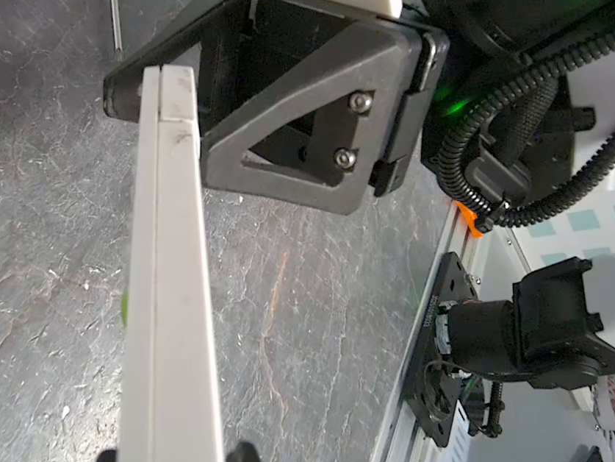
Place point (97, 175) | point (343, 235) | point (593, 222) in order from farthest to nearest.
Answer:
point (593, 222) > point (343, 235) > point (97, 175)

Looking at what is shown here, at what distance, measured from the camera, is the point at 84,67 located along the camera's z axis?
261 mm

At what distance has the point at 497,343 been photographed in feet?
1.68

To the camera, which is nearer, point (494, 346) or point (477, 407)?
point (494, 346)

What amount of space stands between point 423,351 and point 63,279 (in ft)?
1.22

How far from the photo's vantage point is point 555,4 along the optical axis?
0.659ft

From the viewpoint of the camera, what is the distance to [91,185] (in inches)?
9.95

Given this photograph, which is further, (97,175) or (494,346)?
(494,346)

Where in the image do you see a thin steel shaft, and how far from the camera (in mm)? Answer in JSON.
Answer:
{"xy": [114, 1], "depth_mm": 281}

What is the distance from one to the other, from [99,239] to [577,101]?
0.23 meters

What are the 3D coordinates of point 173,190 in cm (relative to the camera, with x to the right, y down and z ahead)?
(-2.9, -0.8, 10.3)

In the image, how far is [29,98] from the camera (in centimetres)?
22.9

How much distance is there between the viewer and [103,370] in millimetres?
240

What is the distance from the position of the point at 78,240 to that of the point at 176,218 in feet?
0.56

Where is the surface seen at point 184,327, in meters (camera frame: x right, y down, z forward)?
(-0.021, 0.015, 0.080)

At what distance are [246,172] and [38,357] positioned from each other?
13.9 centimetres

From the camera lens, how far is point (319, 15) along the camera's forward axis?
191 mm

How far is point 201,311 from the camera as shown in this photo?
0.274ft
